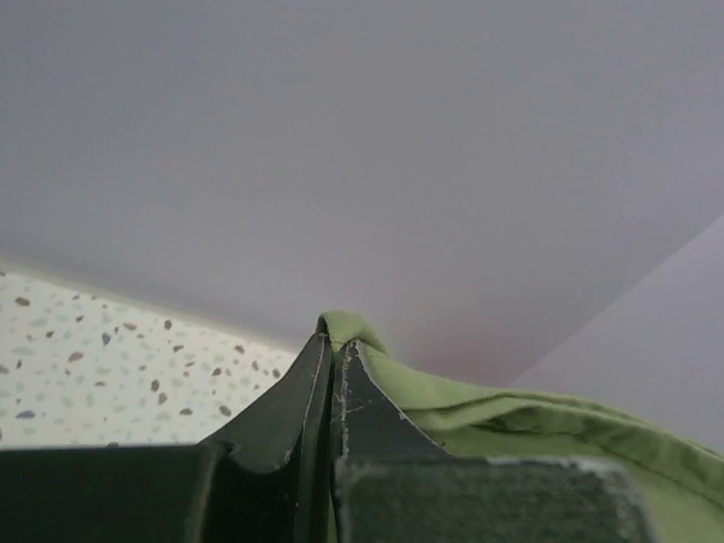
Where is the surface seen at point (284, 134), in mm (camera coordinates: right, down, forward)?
(-106, -188, 684)

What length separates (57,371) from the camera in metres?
0.68

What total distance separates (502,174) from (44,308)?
2.344 feet

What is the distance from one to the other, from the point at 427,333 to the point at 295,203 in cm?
41.2

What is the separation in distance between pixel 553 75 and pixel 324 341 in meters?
0.67

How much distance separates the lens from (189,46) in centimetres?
59.2

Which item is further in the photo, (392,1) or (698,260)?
(698,260)

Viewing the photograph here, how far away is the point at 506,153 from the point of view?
2.464 ft

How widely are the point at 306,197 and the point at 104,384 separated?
1.287ft

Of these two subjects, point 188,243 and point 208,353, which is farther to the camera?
point 208,353

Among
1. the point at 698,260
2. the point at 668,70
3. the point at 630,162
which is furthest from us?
the point at 698,260

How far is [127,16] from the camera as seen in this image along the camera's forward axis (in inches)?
22.12

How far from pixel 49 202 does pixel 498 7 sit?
0.66 m

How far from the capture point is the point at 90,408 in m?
0.67

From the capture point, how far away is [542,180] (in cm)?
79.4

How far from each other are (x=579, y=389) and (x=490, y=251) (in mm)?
384

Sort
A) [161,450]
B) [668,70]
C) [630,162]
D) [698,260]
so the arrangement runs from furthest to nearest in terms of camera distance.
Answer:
1. [698,260]
2. [630,162]
3. [668,70]
4. [161,450]

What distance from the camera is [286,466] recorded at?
61 mm

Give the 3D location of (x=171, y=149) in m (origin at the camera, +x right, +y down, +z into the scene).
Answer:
(-0.259, -0.165, 0.677)

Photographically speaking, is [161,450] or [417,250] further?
[417,250]

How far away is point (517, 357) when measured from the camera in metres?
1.11

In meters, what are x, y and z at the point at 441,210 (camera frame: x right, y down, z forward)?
(0.129, -0.099, 0.808)

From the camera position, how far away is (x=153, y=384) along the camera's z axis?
74.6 centimetres
